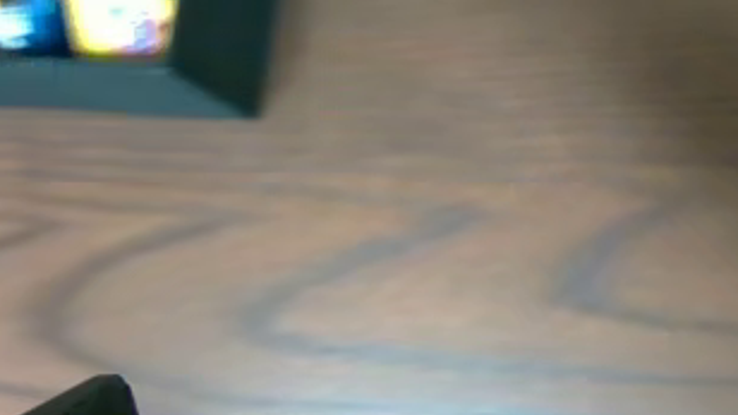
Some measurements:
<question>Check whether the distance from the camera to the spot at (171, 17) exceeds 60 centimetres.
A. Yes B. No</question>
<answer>B. No</answer>
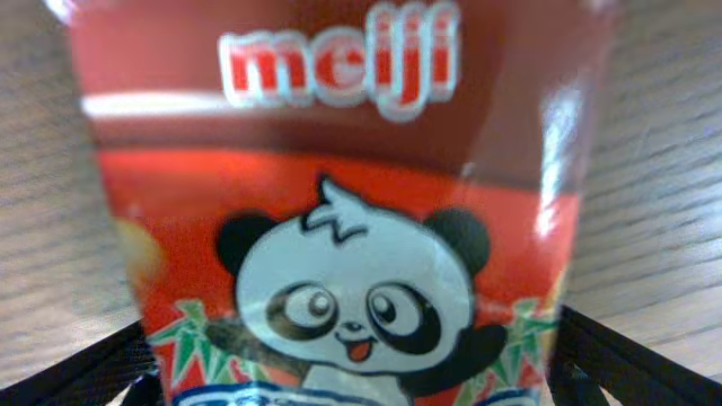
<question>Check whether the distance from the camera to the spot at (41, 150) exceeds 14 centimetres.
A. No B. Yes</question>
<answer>A. No</answer>
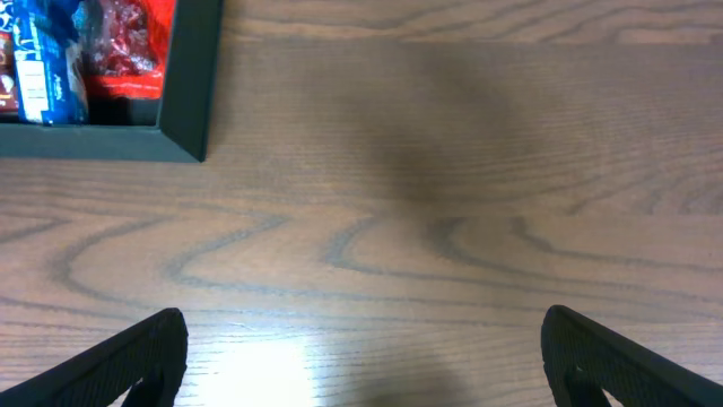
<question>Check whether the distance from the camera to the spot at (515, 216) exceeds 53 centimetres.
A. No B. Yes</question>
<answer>A. No</answer>
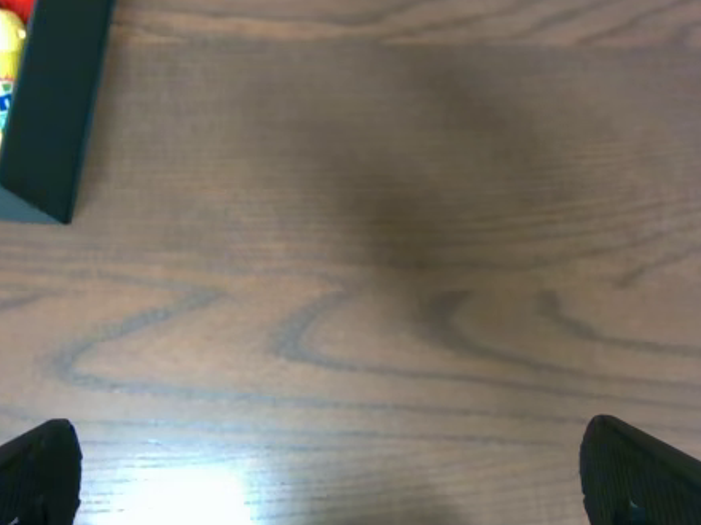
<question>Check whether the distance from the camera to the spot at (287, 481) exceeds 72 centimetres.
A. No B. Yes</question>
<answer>A. No</answer>
